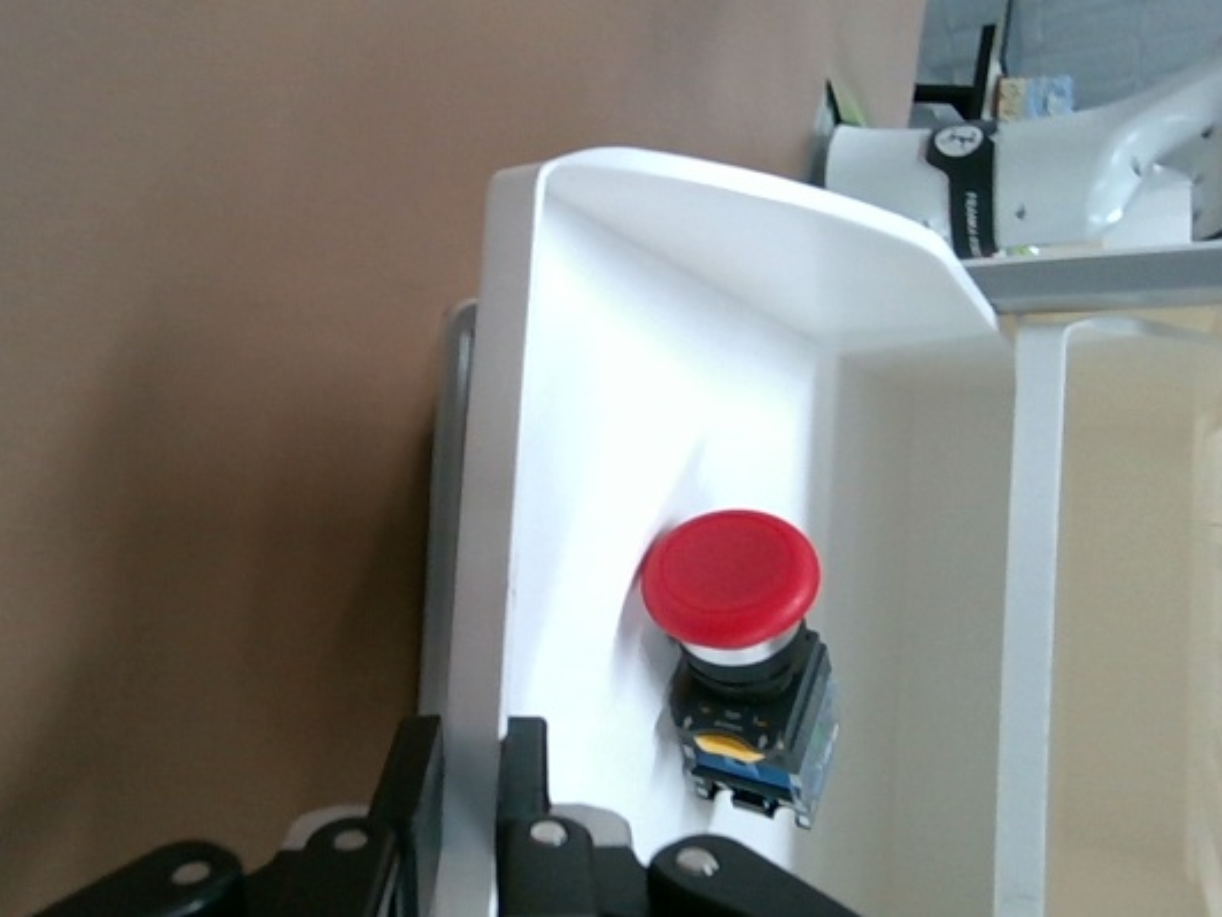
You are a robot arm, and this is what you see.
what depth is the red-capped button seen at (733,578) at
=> Approximately 22.4 centimeters.
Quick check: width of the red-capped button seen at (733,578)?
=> Something like 4.4 centimeters.
